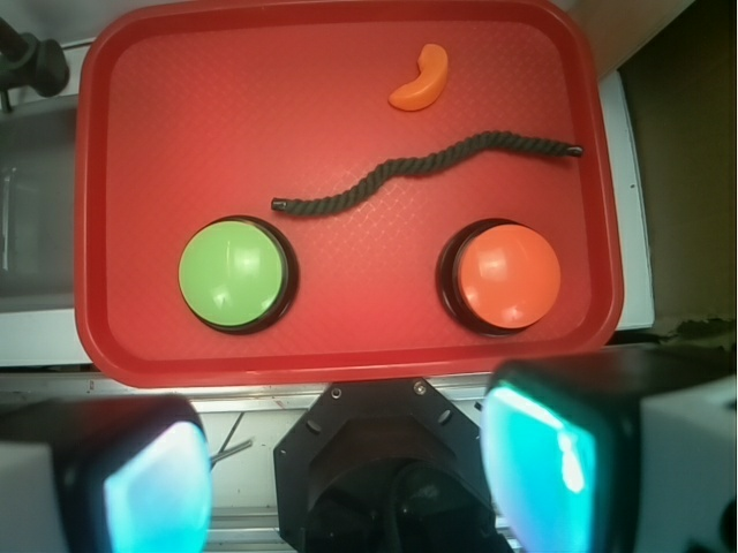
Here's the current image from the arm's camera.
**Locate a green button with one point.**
(232, 277)

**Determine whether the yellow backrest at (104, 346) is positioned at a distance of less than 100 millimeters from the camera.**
not in the image

